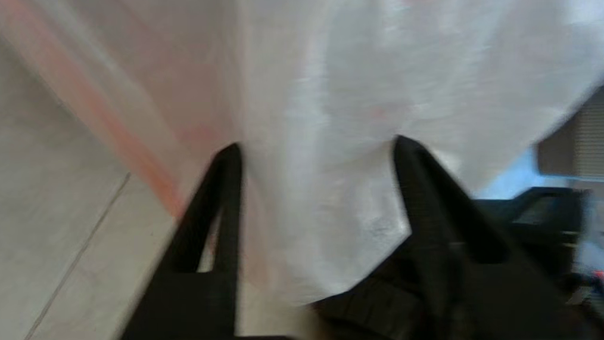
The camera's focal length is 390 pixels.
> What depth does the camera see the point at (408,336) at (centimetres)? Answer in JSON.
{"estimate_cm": 38.0}
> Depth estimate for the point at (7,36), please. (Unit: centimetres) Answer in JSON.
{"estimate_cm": 24.0}
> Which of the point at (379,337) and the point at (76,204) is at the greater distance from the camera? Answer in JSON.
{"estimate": "point at (379,337)"}
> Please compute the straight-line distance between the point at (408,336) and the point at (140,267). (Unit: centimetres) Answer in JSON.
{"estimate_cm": 25.9}
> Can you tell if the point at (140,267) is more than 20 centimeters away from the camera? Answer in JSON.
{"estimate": true}
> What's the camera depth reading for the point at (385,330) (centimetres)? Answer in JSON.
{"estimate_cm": 38.5}
